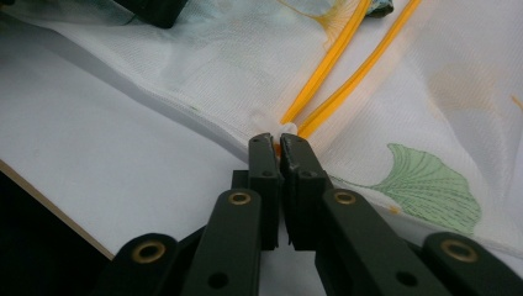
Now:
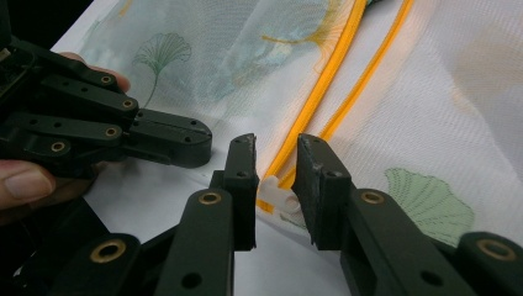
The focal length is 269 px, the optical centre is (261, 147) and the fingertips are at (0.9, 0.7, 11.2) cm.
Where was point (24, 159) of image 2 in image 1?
out of view
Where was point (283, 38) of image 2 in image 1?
[290, 4]
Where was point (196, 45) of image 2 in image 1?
out of view
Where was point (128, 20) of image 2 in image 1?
out of view
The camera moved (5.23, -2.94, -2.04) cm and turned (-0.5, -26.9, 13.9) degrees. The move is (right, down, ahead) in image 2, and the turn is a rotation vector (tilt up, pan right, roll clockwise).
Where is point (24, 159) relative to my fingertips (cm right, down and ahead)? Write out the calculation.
Match in image 1: out of view, so can't triangulate
Depth by eye ≈ 11.8 cm
Right of the camera = (x − centre x) × depth / focal length = (24 − 261) × 11.8 / 269 = -10.4 cm
Down from the camera = (y − centre y) × depth / focal length = (159 − 147) × 11.8 / 269 = 0.5 cm
From the fingertips = (right, down, depth) − fingertips = (-10.4, 0.5, 11.8) − (0.9, 0.7, 11.2) = (-11.3, -0.2, 0.6) cm
Between the fingers? no
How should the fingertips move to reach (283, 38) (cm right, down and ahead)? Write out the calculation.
Match in image 1: (290, 4)
Lens distortion: small
Without the rotation = (290, 4) rotated by (0.5, 26.9, -13.9) degrees = (390, -40)
Shift in x = 390 − 283 = 107 px
Pixels from centre = 390 − 261 = 129 px
Depth = (focal length × move right − pixels from centre × move ahead) / shift = (269 × 5.23 − 129 × (-2.04)) / 107 = (1406.87 − (-263.16)) / 107 = 1670.03 / 107 = 15.6 cm
Right of the camera = (x − centre x) × depth / focal length = (283 − 261) × 15.6 / 269 = 1.3 cm
Down from the camera = (y − centre y) × depth / focal length = (38 − 147) × 15.6 / 269 = -6.3 cm
From the fingertips = (right, down, depth) − fingertips = (1.3, -6.3, 15.6) − (0.9, 0.7, 11.2) = (0.4, -7.0, 4.4) cm
Between the fingers? no
